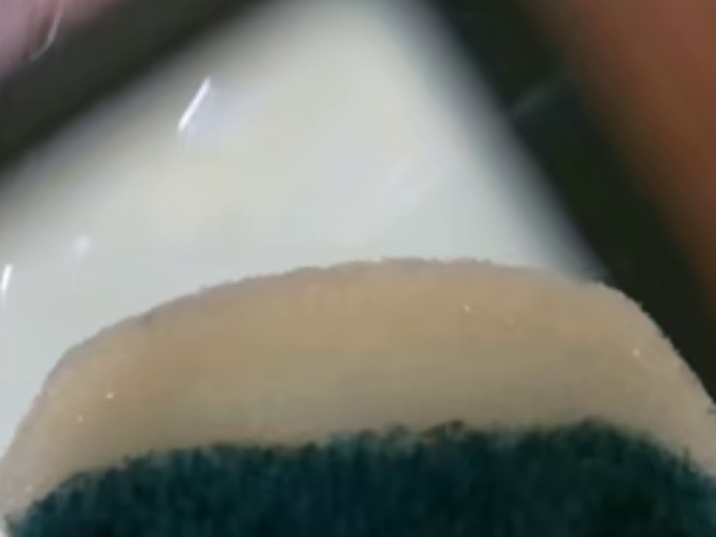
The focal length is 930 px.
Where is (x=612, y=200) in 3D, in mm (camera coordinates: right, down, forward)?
(60, -16, 218)

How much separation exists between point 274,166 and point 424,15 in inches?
1.88

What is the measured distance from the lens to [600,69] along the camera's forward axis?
0.220m

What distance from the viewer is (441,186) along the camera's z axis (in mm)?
203

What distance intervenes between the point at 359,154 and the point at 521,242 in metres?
0.042

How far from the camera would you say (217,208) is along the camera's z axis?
0.625 ft

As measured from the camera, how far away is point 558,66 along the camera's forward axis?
0.216 metres

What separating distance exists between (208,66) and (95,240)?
0.042m

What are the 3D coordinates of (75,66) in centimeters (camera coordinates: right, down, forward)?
(-5.5, -3.9, 18.6)

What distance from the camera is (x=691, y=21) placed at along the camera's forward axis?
0.747 ft

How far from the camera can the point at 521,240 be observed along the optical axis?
0.683ft

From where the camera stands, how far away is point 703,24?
0.749 ft

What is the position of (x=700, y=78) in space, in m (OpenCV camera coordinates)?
(0.084, -0.046, 0.227)

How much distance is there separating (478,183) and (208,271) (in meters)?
0.062

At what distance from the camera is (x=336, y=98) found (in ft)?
0.650

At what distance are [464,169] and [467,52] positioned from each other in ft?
0.086

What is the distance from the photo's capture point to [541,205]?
211mm

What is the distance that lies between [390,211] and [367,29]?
3.9 cm
